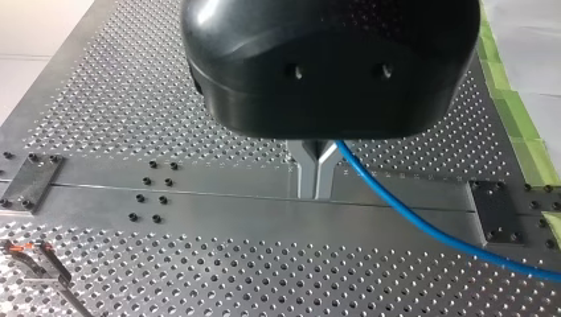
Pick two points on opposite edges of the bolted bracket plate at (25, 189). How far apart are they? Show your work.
True size ≈ 9.6 cm
Opposite edges: (13, 215), (44, 156)
Size in the image = √((44 - 13)² + (215 - 156)²) = 67 px
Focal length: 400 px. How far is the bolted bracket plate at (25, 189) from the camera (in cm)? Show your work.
Depth = focal length × true size / size in the image = 400 × 9.6 / 67 = 57.3 cm
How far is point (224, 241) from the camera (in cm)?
50.0
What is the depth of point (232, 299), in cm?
45.2
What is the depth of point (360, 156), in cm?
59.8
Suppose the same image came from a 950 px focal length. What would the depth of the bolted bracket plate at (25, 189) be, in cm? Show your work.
Depth = focal length × true size / size in the image = 950 × 9.6 / 67 = 136.1 cm
